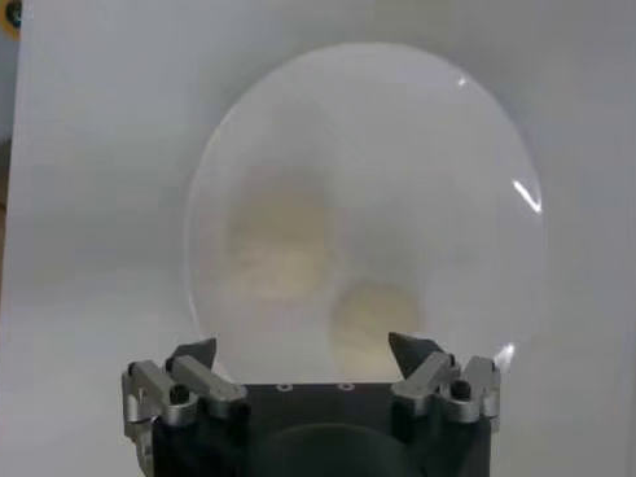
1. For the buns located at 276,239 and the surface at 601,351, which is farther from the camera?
surface at 601,351
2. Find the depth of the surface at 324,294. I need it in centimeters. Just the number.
34.9
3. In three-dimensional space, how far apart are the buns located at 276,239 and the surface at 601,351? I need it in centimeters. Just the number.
35.9
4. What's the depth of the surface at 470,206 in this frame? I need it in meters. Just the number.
0.388
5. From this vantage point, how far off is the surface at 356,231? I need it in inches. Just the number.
14.0
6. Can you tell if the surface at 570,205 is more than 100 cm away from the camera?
No
